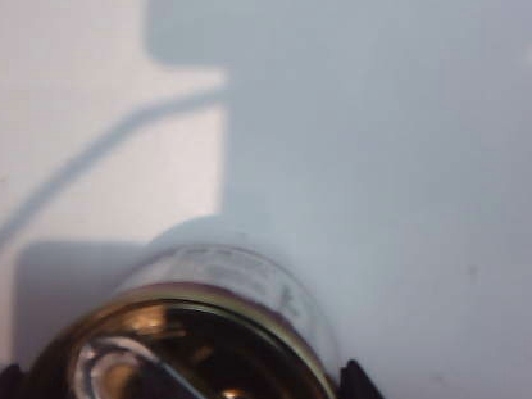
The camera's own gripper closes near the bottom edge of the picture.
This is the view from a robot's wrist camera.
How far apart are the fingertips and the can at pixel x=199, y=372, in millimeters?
6 mm

